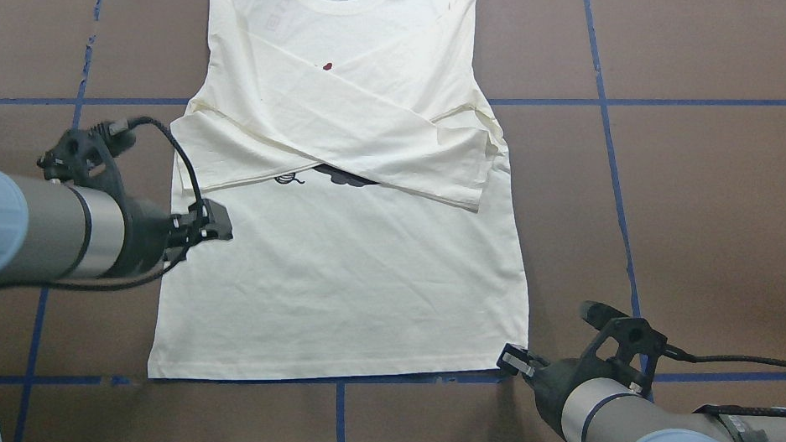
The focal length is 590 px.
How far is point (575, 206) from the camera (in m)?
0.848
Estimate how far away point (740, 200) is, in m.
0.853
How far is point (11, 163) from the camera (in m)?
0.858
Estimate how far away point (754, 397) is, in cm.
75.8
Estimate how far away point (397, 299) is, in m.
0.794
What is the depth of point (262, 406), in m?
0.745
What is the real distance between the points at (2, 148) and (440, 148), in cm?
64.3
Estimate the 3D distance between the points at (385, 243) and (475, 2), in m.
0.427
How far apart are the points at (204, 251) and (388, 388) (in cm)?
31.0
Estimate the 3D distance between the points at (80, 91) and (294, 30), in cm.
34.2
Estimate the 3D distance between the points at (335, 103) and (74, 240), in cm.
50.8
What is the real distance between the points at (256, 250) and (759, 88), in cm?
80.9
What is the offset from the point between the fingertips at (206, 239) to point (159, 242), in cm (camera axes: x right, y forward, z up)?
-0.7, -13.9, 1.3
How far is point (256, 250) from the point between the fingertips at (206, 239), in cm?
14.7
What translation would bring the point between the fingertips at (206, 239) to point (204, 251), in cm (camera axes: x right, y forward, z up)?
-3.9, 14.0, -3.2
